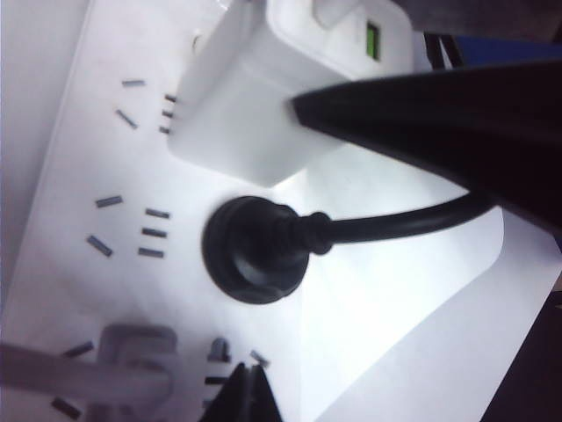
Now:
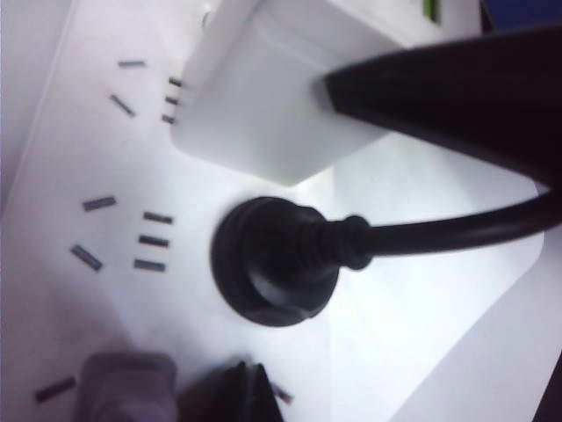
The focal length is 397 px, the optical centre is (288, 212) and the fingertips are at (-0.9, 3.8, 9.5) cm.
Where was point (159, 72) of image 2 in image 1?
[156, 90]
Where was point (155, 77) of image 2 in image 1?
[154, 94]
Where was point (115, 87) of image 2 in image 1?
[120, 103]
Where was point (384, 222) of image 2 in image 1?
[344, 217]
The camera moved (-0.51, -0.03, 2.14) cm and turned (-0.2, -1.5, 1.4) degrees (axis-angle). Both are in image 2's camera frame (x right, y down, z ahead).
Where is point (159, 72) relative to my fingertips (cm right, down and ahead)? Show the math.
In image 1: (156, 90)
Lens distortion: small
Corrected for the turn = (156, 90) rotated by (0.2, 1.5, -1.4) degrees = (164, 93)
Disparity in y = 93 - 72 = 21 px
Pixels from centre = 93 - 212 = -119 px
Depth = (focal length * move down - pixels from centre * move ahead) / disparity = (397 * (-0.03) - (-119) * 2.14) / 21 = (-11.91 - (-254.66)) / 21 = 242.75 / 21 = 11.6 cm
Right of the camera = (x - centre x) * depth / focal length = (159 - 288) * 11.6 / 397 = -3.8 cm
Down from the camera = (y - centre y) * depth / focal length = (72 - 212) * 11.6 / 397 = -4.1 cm
Offset = (right, down, depth) - fingertips = (-3.8, -4.1, 11.6) - (-0.9, 3.8, 9.5) = (-2.9, -7.9, 2.1) cm
Would the fingertips close on that exact spot? no
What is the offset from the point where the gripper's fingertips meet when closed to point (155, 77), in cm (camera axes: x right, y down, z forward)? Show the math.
In image 1: (154, 94)
Lens distortion: small
Corrected for the turn = (154, 94) rotated by (0.2, 1.5, -1.4) degrees = (163, 97)
Disparity in y = 97 - 77 = 20 px
Pixels from centre = 97 - 212 = -115 px
Depth = (focal length * move down - pixels from centre * move ahead) / disparity = (397 * (-0.03) - (-115) * 2.14) / 20 = (-11.91 - (-246.1)) / 20 = 234.19 / 20 = 11.7 cm
Right of the camera = (x - centre x) * depth / focal length = (155 - 288) * 11.7 / 397 = -3.9 cm
Down from the camera = (y - centre y) * depth / focal length = (77 - 212) * 11.7 / 397 = -4.0 cm
Offset = (right, down, depth) - fingertips = (-3.9, -4.0, 11.7) - (-0.9, 3.8, 9.5) = (-3.0, -7.8, 2.2) cm
Would the fingertips close on that exact spot? no
